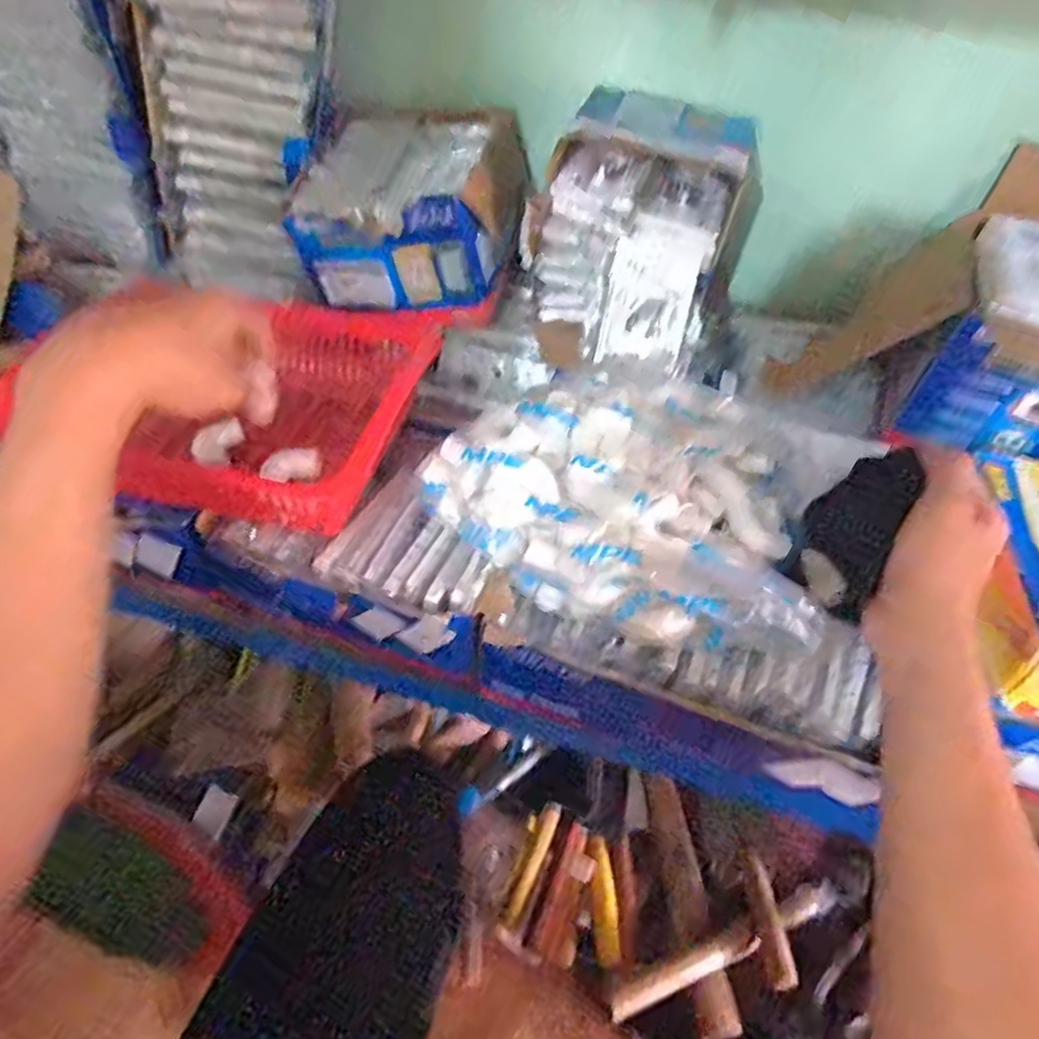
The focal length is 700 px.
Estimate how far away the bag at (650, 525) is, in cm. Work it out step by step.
Edge pixels: (420, 485), (822, 620)
True size ≈ 28.8 cm
Size in pixels = √((822 - 420)² + (620 - 485)²) = 424 px
Depth = focal length × true size / size in pixels = 700 × 28.8 / 424 = 47.5 cm
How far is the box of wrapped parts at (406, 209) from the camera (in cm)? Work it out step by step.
Edge pixels: (285, 209), (523, 209)
True size ≈ 22.7 cm
Size in pixels = 523 - 285 = 238 px
Depth = focal length × true size / size in pixels = 700 × 22.7 / 238 = 66.8 cm
